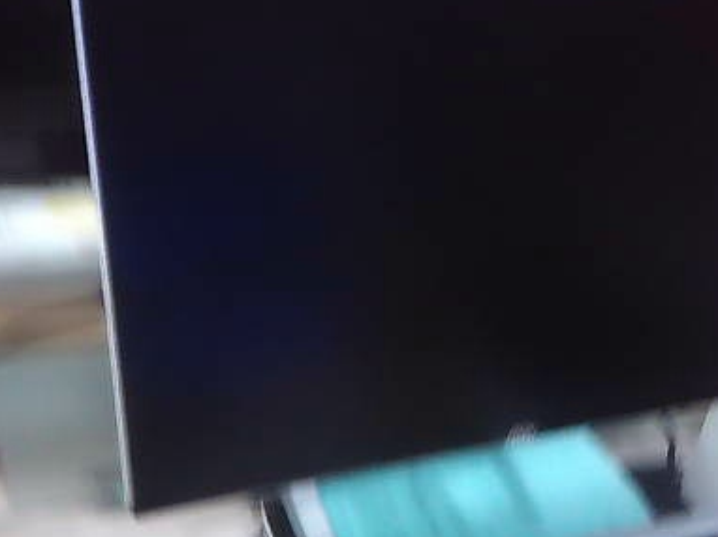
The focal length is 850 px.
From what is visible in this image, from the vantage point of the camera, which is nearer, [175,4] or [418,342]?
[175,4]

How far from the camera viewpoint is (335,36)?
15.38 inches

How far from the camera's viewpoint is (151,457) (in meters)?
0.48

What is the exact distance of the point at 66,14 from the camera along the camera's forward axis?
0.72 m

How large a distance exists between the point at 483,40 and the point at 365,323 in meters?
0.16

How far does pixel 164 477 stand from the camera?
492 millimetres

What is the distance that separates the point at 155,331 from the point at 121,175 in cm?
9.0

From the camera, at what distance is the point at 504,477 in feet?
2.23

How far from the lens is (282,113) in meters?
0.40

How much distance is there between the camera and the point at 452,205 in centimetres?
45.9

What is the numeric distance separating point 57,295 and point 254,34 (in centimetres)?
49.1

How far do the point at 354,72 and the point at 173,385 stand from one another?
19.3cm

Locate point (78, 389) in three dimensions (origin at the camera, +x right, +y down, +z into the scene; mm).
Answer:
(-235, 101, 697)

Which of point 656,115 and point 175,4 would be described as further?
point 656,115

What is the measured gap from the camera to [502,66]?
1.397 feet

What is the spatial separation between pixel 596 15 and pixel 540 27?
0.096 feet

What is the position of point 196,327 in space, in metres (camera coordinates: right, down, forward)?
(-0.086, 0.031, 0.446)

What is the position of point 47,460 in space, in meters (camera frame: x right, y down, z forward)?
(-0.271, 0.168, 0.721)

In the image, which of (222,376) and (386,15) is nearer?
(386,15)

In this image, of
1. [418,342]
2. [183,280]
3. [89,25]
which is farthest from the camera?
[418,342]

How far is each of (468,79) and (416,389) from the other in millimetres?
192

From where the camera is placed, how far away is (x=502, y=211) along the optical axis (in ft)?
1.55

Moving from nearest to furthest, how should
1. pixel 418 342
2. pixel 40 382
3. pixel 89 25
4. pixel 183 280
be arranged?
pixel 89 25 < pixel 183 280 < pixel 418 342 < pixel 40 382
